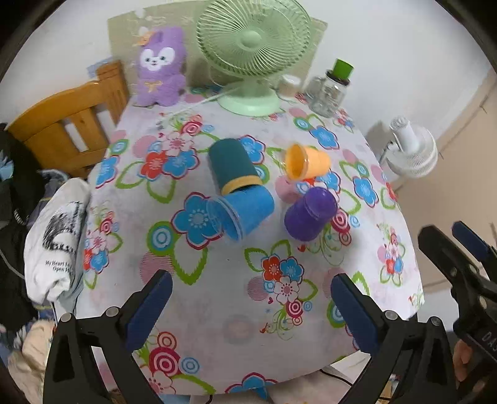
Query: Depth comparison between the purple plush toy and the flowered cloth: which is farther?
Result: The purple plush toy
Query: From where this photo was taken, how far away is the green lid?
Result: 34.4 centimeters
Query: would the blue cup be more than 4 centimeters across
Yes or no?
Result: Yes
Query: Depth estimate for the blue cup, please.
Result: 23.5 centimeters
